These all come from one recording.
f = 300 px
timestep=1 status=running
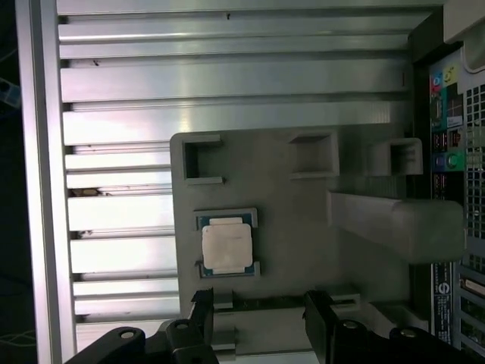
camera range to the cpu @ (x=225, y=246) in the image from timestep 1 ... 10.2 inches
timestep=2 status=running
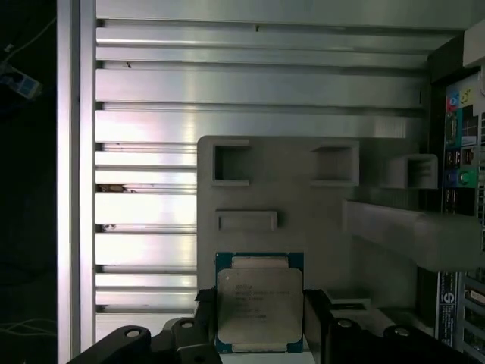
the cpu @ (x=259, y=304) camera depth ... 5.7 inches
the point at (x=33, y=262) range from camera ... 42.8 inches
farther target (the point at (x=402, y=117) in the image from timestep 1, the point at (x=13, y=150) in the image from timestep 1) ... the point at (x=13, y=150) in the image from timestep 1
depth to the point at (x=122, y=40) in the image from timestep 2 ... 11.3 inches
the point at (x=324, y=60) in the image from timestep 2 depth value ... 11.5 inches
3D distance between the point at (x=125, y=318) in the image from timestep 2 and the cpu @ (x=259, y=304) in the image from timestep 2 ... 8.2 inches
